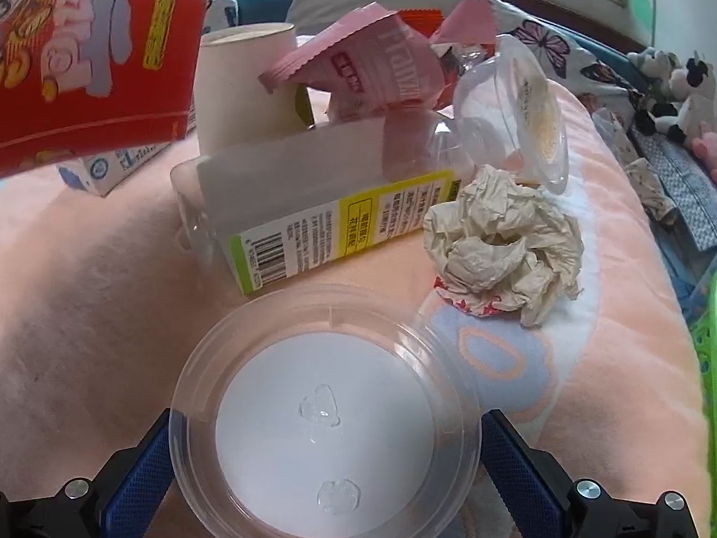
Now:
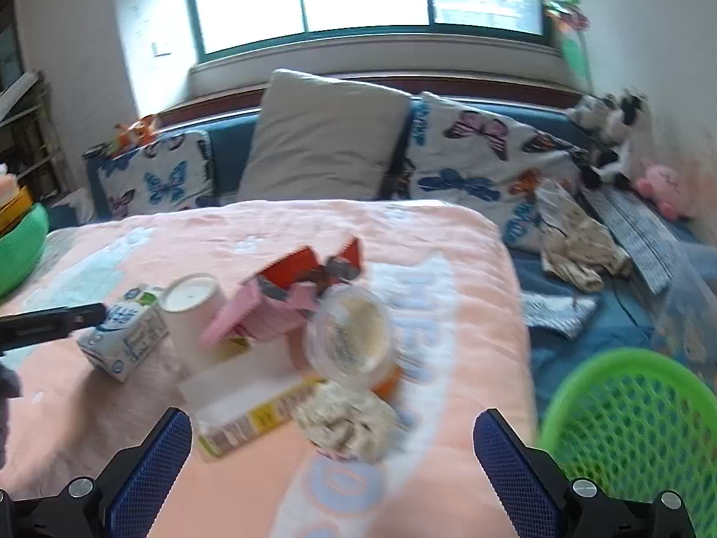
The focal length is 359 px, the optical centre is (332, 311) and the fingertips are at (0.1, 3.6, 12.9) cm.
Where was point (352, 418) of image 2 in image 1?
[530, 237]
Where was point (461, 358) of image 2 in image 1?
[600, 216]
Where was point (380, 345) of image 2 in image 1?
[555, 145]
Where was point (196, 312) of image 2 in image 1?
[260, 42]
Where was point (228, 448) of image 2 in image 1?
[276, 279]
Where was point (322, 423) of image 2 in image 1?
[487, 233]
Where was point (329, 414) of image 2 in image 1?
[509, 214]
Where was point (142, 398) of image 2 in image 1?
[127, 213]
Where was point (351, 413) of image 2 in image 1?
[533, 225]
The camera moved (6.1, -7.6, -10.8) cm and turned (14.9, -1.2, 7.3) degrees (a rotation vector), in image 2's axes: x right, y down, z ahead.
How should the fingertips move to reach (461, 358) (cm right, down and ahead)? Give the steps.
Match in image 1: (600, 216)
Lens distortion: too large to triangulate
Depth by eye ≈ 29.5 cm
Right of the camera ≈ 11.1 cm
Down from the camera ≈ 4.1 cm
From the fingertips = (right, down, depth) - fingertips = (11.1, 4.1, 29.5) - (0.1, 3.6, 12.9) = (11.0, 0.5, 16.6) cm
Between the fingers? no
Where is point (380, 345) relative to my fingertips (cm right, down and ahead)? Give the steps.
Match in image 1: (555, 145)
Lens distortion: too large to triangulate
Depth by eye ≈ 24.7 cm
Right of the camera = (x - centre x) × depth / focal length = (380 - 332) × 24.7 / 359 = 3.3 cm
Down from the camera = (y - centre y) × depth / focal length = (345 - 311) × 24.7 / 359 = 2.3 cm
From the fingertips = (right, down, depth) - fingertips = (3.3, 2.3, 24.7) - (0.1, 3.6, 12.9) = (3.2, -1.3, 11.8) cm
Between the fingers? no
